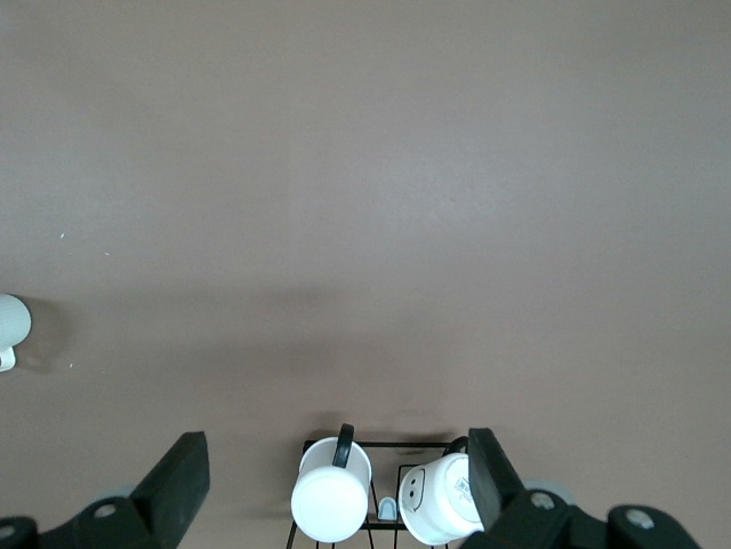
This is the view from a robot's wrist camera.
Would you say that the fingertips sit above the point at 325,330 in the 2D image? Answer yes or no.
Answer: No.
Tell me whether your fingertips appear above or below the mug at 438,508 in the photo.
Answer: Above.
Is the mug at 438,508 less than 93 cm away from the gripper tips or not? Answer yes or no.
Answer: Yes.
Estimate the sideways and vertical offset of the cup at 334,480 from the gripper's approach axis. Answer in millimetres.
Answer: Left 25 mm, down 205 mm.
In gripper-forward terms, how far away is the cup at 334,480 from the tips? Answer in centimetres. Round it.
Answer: 31 cm.
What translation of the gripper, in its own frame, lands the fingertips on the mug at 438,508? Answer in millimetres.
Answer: Right 90 mm, down 232 mm, forward 296 mm.
